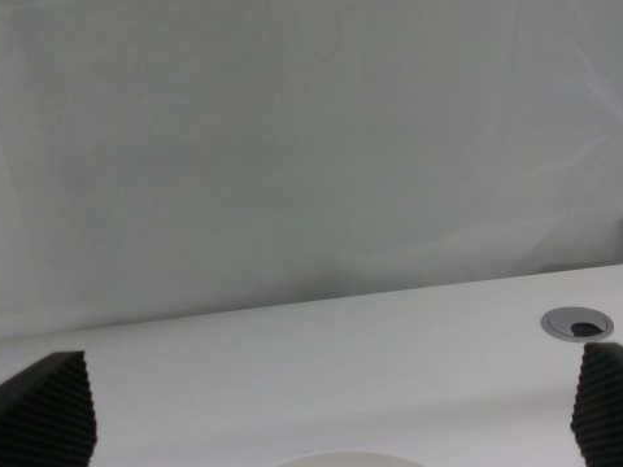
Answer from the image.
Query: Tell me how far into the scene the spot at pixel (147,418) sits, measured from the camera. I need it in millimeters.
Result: 455 mm, roughly.
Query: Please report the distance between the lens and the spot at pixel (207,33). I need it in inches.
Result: Maybe 20.4 in.
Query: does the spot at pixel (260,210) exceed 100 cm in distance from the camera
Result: No
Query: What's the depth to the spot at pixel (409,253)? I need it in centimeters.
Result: The camera is 62.2 cm from the spot at pixel (409,253).
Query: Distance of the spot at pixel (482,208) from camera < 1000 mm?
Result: Yes
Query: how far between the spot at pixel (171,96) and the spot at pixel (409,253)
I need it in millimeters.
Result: roughly 287 mm
